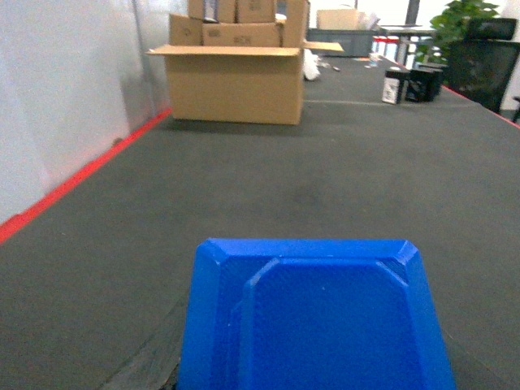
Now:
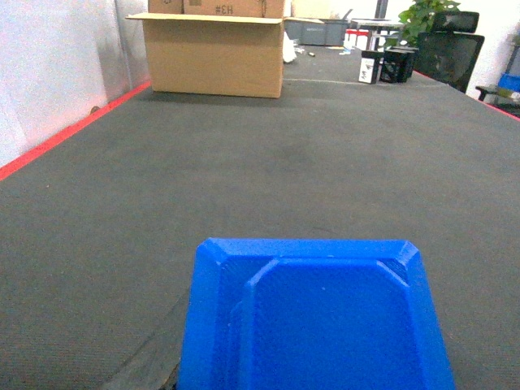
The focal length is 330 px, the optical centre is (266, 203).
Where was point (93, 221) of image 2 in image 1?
[101, 277]
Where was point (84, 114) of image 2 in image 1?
[107, 147]
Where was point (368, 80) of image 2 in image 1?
[392, 101]
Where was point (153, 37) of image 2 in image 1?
[173, 70]
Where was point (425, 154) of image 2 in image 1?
[446, 195]
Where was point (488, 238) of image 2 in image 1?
[508, 308]
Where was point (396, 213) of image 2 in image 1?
hidden
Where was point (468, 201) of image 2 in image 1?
[489, 257]
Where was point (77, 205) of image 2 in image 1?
[88, 257]
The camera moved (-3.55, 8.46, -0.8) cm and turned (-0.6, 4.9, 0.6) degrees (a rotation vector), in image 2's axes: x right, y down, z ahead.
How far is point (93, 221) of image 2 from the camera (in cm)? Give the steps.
In image 1: (101, 277)
Lens distortion: small
Without the rotation = (101, 277) rotated by (0.6, -4.9, -0.6) degrees = (65, 279)
Shift in y = 279 − 221 = 58 px
Pixels from centre = 279 − 203 = 76 px
Depth = (focal length × move down − pixels from centre × move ahead) ÷ shift = (330 × 8.46 − 76 × (-0.8)) ÷ 58 = (2791.8 − (-60.8)) ÷ 58 = 2852.6 ÷ 58 = 49.2 cm
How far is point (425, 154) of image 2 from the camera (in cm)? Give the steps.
In image 1: (446, 195)
Lens distortion: small
Without the rotation = (446, 195) rotated by (0.6, -4.9, -0.6) degrees = (411, 190)
Shift in y = 190 − 154 = 36 px
Pixels from centre = 190 − 203 = -13 px
Depth = (focal length × move down − pixels from centre × move ahead) ÷ shift = (330 × 8.46 − (-13) × (-0.8)) ÷ 36 = (2791.8 − 10.4) ÷ 36 = 2781.4 ÷ 36 = 77.3 cm
